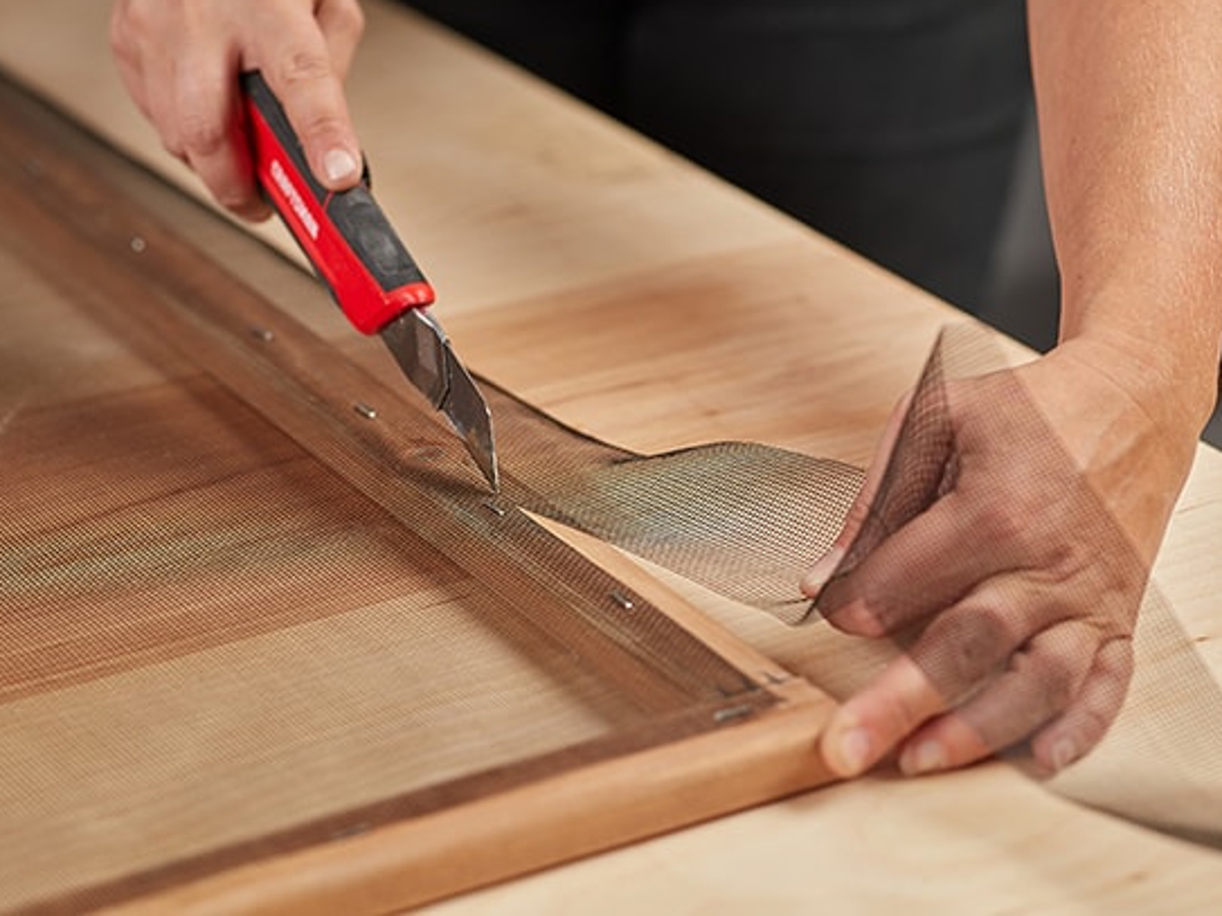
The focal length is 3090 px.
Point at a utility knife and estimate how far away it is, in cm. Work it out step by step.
Position in the image: (365, 271)
Endpoints: (244, 77), (496, 491)
Size in pixels = √((496 − 244)² + (491 − 77)²) = 485 px
True size ≈ 16.5 cm
Depth = focal length × true size / size in pixels = 3090 × 16.5 / 485 = 105.1 cm
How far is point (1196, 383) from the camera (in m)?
1.011
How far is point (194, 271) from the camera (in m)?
1.181
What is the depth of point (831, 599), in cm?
95.2
